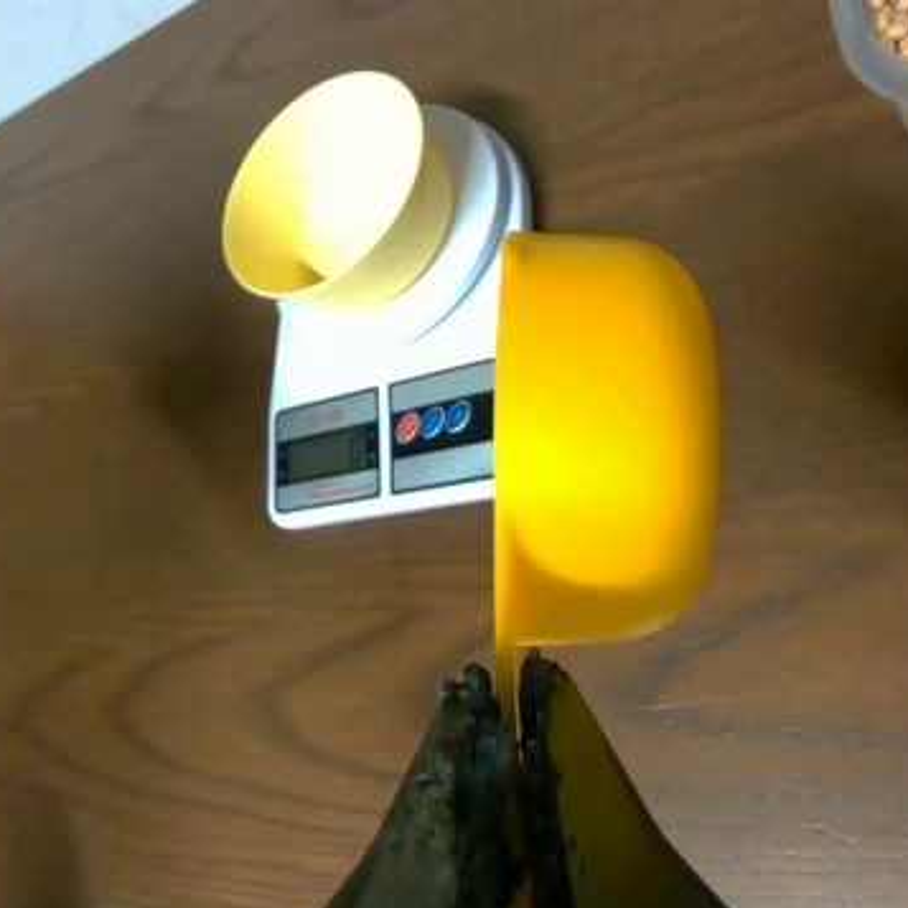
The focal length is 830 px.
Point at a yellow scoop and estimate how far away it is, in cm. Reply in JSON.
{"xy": [606, 344], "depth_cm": 9.8}
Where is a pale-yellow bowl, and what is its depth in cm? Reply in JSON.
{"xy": [339, 189], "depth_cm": 42.7}
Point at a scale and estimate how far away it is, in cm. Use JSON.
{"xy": [380, 441], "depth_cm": 40.2}
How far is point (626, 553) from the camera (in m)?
0.095
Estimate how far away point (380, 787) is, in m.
0.363
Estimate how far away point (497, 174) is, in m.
0.395
